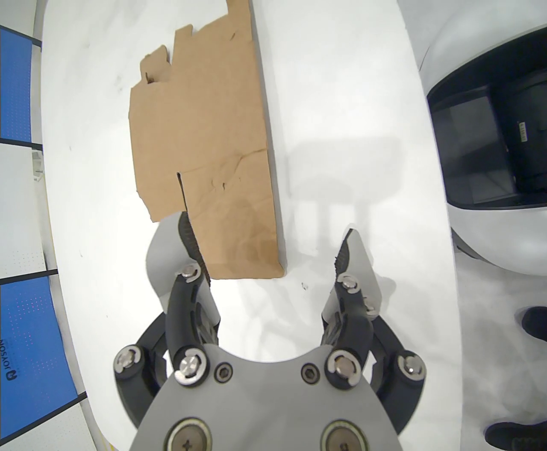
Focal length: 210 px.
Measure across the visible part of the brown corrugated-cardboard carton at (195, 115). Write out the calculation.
Actual size: about 22.5 cm
Opposite edges: (185, 26), (215, 278)
Size in pixels = sqrt((215 - 185)^2 + (278 - 26)^2) = 254 px
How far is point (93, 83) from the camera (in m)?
0.27
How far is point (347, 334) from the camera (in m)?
0.07
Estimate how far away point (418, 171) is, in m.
0.11
